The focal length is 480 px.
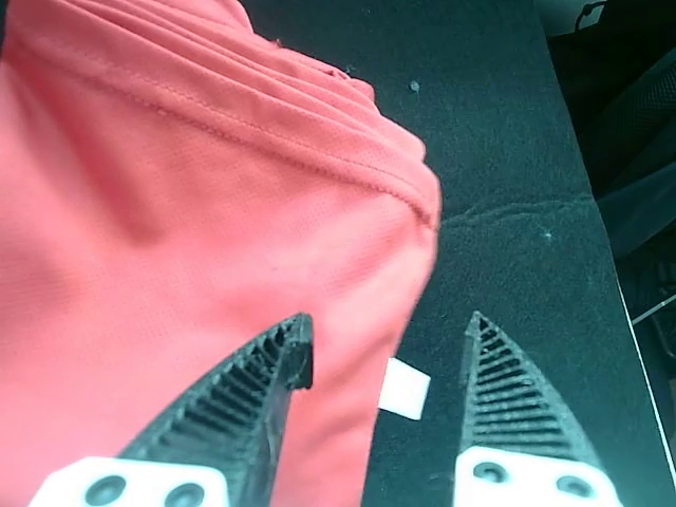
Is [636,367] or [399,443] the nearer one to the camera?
[399,443]

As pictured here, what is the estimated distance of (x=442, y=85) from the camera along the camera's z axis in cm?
33.9

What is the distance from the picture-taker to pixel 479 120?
34.7cm

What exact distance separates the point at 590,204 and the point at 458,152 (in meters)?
0.130

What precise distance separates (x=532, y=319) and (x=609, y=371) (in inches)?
3.19

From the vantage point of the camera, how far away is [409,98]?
0.324 m

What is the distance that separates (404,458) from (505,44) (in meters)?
0.309

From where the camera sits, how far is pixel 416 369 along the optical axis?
0.291 metres

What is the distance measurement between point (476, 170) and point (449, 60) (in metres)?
0.082

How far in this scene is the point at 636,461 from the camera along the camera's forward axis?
0.351m

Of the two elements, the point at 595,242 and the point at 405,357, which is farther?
the point at 595,242

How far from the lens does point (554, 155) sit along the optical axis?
374 millimetres

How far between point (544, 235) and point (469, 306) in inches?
3.58

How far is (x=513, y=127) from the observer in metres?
0.361

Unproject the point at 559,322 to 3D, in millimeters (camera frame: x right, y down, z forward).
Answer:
(162, 54, 345)

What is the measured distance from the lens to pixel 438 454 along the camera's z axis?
28.5 cm

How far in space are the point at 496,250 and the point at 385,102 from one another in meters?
0.127

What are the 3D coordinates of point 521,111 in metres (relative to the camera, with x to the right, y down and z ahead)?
(0.144, -0.103, 0.367)

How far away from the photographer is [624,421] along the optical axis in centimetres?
35.3

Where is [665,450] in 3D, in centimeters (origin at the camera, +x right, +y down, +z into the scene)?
(25.6, 15.7, 36.6)

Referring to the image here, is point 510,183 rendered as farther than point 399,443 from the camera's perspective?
Yes
